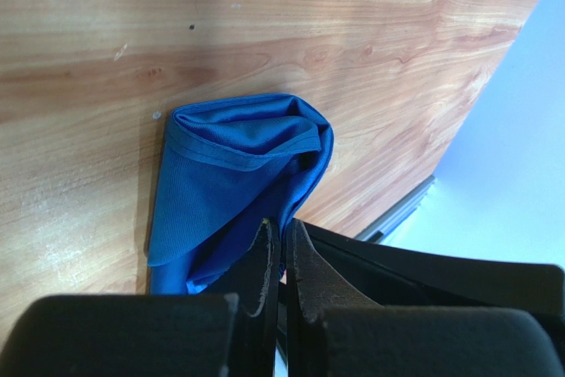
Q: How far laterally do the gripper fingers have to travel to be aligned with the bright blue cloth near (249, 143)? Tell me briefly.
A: 1.3 centimetres to the left, roughly.
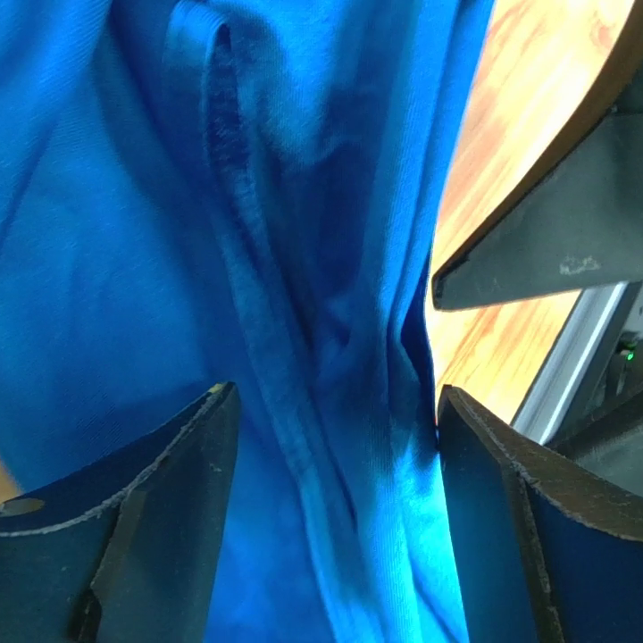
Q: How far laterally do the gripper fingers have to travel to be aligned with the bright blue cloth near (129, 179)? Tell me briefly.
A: 4.4 centimetres to the left, roughly.
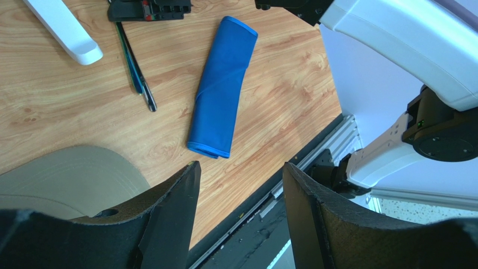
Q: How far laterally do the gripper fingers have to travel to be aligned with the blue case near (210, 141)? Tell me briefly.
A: 5.4 centimetres to the left, roughly.
